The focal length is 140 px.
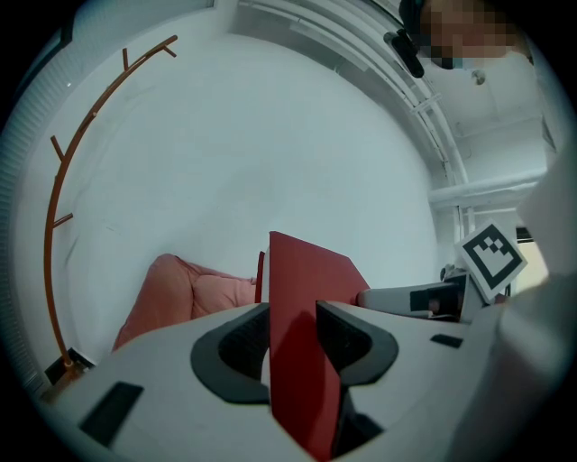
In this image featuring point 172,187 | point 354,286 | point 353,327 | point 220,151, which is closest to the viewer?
point 353,327

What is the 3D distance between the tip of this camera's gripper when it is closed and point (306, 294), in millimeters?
14

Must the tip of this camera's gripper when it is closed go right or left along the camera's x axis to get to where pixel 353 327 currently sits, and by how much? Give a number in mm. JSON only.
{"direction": "right", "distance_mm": 28}

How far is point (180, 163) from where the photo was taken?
38.0 cm

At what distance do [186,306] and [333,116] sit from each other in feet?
3.72

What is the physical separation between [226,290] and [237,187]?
34.3 centimetres

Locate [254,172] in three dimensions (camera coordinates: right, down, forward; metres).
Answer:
(-0.136, -0.224, 0.484)

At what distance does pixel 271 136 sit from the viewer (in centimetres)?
52.0

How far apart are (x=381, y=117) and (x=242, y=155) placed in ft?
4.80

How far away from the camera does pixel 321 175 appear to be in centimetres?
60.0

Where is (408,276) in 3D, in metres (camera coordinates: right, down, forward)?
(0.991, 0.379, 0.892)

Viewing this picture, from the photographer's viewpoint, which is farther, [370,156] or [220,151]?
[370,156]

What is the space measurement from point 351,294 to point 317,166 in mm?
598

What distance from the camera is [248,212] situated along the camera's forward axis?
467 mm

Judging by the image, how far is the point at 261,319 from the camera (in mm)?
84

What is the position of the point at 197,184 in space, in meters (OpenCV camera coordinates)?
(-0.320, -0.163, 0.404)

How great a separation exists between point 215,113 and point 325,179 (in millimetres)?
581

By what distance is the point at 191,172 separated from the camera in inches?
15.58

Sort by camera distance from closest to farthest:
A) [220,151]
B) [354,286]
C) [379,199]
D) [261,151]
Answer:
[354,286]
[220,151]
[261,151]
[379,199]

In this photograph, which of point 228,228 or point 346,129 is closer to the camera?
point 228,228

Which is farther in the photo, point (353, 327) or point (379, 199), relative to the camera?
point (379, 199)

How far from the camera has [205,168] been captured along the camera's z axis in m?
0.41

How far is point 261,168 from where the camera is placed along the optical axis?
49.4 cm

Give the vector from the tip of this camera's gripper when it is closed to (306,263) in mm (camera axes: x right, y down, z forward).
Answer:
(11, -18, 39)

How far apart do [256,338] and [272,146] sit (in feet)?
2.04

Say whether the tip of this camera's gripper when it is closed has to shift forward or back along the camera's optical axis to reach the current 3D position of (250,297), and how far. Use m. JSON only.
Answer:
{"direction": "forward", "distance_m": 0.249}

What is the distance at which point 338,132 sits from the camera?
0.68 m
